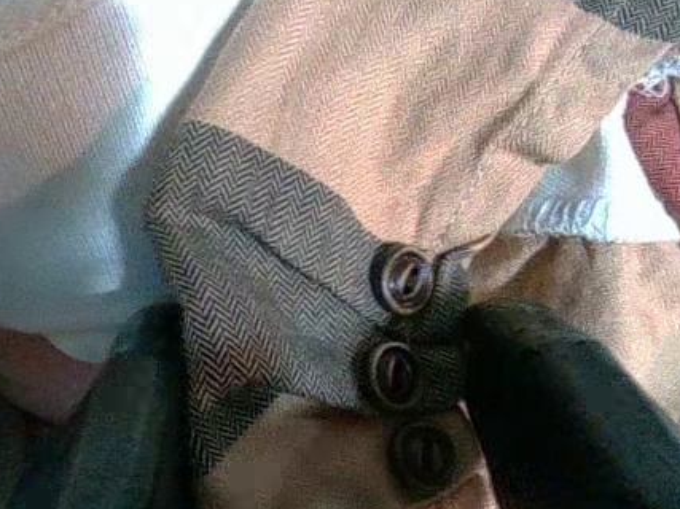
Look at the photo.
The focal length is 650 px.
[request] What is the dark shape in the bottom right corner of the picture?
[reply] It looks like one of the gripper's fingers.
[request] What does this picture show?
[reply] A close-up of a robot's dark gripper fingers around a piece of tan and grey herringbone fabric with dark round buttons, with other cloth around it.
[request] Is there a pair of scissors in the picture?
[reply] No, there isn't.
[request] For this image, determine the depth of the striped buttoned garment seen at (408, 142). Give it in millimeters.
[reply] 94
